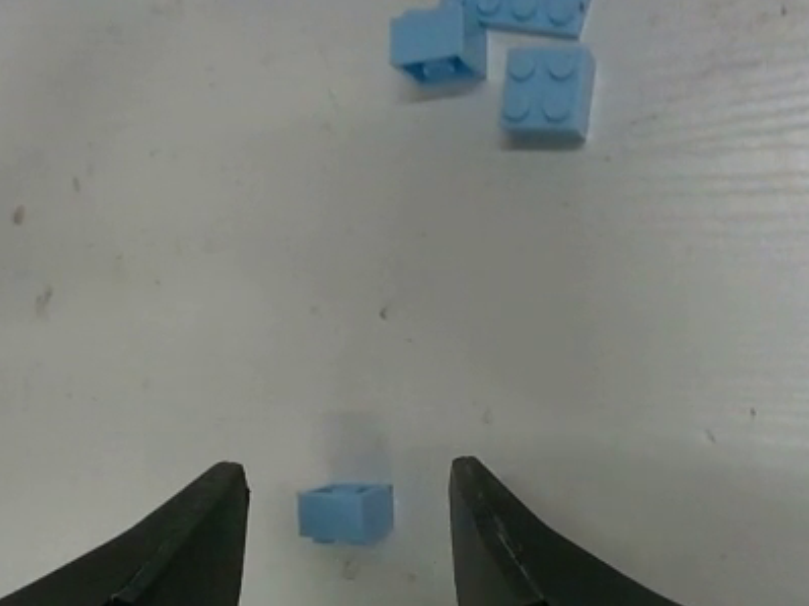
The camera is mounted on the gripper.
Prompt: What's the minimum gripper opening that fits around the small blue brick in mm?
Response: 13 millimeters

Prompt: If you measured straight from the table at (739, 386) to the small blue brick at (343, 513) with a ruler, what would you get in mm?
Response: 83 millimeters

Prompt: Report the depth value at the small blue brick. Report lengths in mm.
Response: 172 millimeters

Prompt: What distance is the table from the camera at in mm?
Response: 151 millimeters

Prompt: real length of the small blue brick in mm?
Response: 21 millimeters

